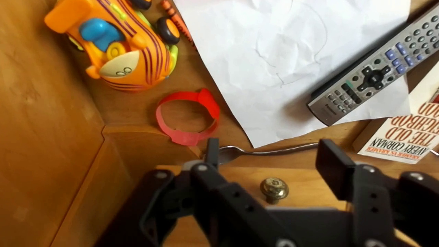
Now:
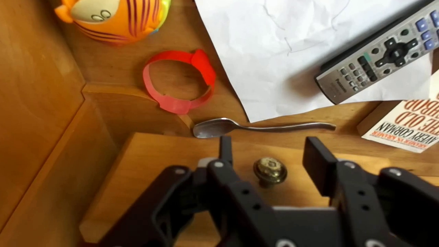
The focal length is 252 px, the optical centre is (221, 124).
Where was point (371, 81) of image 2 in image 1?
[356, 104]
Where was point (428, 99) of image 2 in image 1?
[411, 115]
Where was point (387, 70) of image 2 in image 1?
[369, 93]
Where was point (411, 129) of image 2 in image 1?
[401, 142]
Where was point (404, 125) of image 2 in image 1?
[394, 139]
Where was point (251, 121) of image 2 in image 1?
[255, 147]
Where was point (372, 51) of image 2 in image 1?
[353, 79]
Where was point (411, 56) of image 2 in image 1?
[387, 80]
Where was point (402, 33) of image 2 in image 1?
[375, 62]
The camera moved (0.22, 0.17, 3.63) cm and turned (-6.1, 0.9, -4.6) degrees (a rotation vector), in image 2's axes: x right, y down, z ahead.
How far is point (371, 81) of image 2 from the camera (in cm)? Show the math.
Same point in image 1: (356, 104)
Lens distortion: small
Without the rotation = (356, 104) rotated by (6.1, -0.9, 4.6) degrees = (355, 88)
Disparity in x = 355 - 371 = -16 px
Pixels from centre = 355 - 221 = 134 px
Depth = (focal length · move right - pixels from centre · move ahead) / disparity = (252 · 0.22 - 134 · 3.63) / (-16) = (55.44 - 486.42) / (-16) = -430.98 / (-16) = 26.9 cm
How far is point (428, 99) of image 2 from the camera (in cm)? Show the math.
Same point in image 1: (411, 115)
Lens distortion: small
Without the rotation = (411, 115) rotated by (6.1, -0.9, 4.6) degrees = (407, 103)
Disparity in x = 407 - 428 = -21 px
Pixels from centre = 407 - 221 = 186 px
Depth = (focal length · move right - pixels from centre · move ahead) / disparity = (252 · 0.22 - 186 · 3.63) / (-21) = (55.44 - 675.18) / (-21) = -619.74 / (-21) = 29.5 cm
